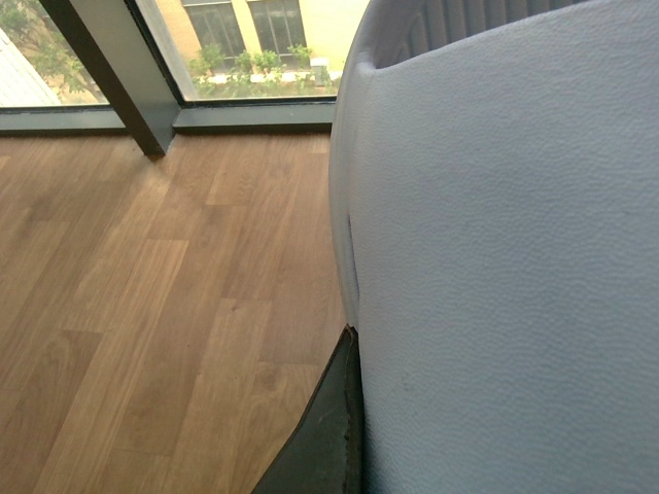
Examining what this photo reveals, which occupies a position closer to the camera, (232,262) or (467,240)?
(467,240)

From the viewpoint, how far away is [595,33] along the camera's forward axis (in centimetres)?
5.8

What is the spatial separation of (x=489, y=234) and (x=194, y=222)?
90.0cm

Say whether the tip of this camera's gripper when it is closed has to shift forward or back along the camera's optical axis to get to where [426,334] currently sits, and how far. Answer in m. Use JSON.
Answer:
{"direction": "back", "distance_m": 0.036}

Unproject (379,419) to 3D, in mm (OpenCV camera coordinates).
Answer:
(9, 29, 71)

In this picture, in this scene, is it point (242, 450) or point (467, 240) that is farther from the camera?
point (242, 450)

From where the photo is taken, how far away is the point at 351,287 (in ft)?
0.284

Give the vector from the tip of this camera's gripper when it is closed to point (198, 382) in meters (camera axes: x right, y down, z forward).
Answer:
(-0.227, 0.198, 0.585)

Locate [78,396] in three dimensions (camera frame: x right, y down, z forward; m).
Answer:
(-0.435, 0.254, 0.710)

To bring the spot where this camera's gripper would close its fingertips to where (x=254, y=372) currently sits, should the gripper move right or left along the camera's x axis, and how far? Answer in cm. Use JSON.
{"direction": "left", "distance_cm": 13.0}

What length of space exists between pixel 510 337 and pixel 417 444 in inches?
0.85

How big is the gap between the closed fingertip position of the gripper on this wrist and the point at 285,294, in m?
0.667

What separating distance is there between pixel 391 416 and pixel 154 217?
954mm

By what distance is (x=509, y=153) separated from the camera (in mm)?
61

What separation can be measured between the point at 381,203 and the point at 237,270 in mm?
765

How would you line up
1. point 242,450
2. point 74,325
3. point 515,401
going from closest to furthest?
point 515,401 < point 242,450 < point 74,325

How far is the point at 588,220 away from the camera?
0.059 meters

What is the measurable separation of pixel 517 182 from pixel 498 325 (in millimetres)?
21

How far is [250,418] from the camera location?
635 millimetres

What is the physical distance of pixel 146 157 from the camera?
1.046 meters

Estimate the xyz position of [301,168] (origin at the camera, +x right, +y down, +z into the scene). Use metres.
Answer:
(-0.062, -0.191, 0.947)

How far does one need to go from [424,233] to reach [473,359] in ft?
0.068

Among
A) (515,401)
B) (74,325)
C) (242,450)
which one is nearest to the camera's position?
(515,401)

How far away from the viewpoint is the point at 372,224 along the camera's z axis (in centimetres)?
7.3

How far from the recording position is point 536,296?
60mm

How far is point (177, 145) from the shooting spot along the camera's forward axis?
3.453ft

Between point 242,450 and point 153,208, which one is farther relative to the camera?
point 153,208
